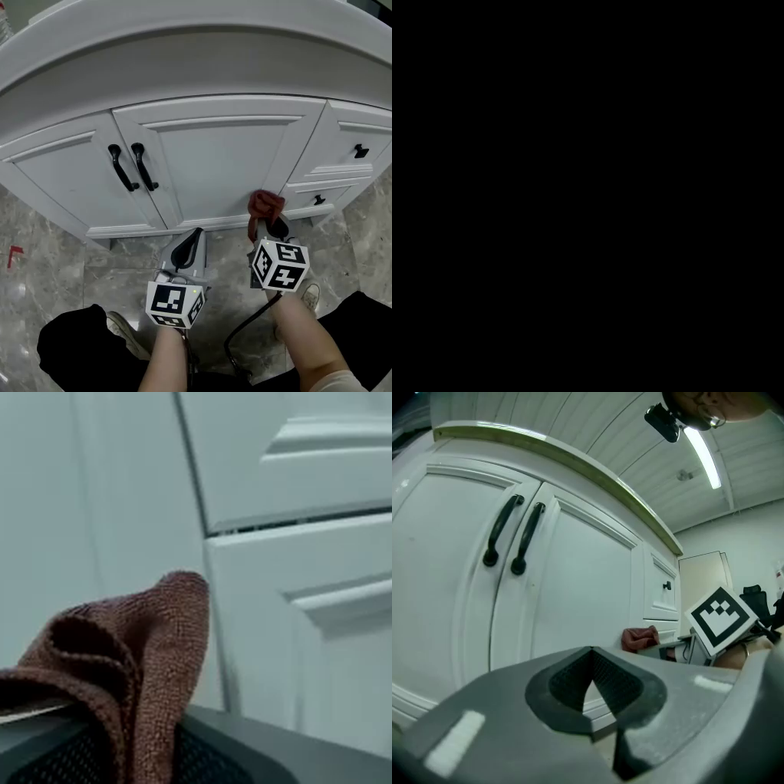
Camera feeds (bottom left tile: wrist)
1. Between the point at (277, 460) and the point at (80, 724), what's closest to the camera?
point at (80, 724)
2. What's the depth of the cloth at pixel (121, 657) in this frame? [mm] Digits only.
87
3. Please report the distance between the lens and the point at (373, 446). [mm] Digits only.
124
4. The point at (91, 463) — depth? [mm] Digits only.
113
5. Which has the larger distance to the camera, the point at (146, 687) or the point at (171, 470)?
point at (171, 470)
